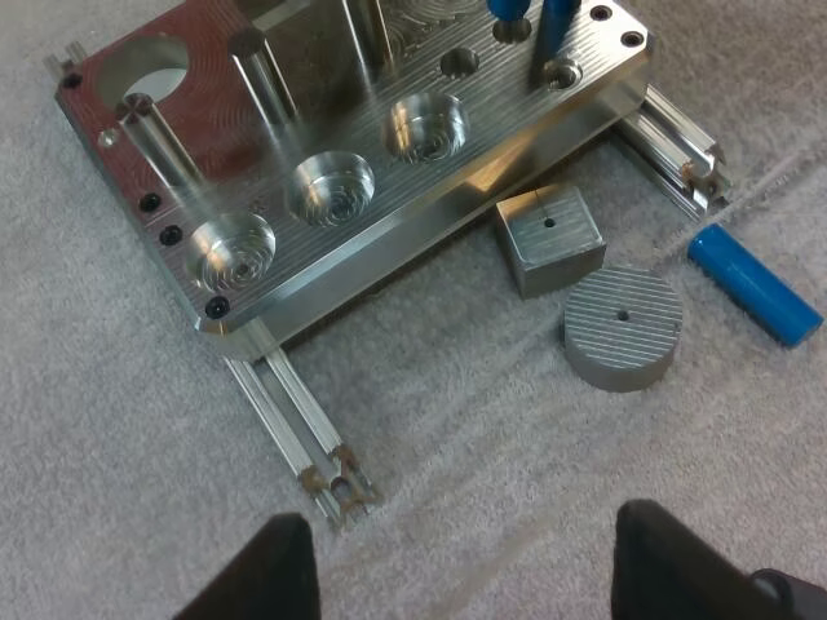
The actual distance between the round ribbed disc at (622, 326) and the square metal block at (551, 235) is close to 5.4 cm.
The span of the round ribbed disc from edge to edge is 4.8 cm.
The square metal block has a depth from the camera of 35.7 cm.
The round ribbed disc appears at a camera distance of 33.4 cm.
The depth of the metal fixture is 35.6 cm.
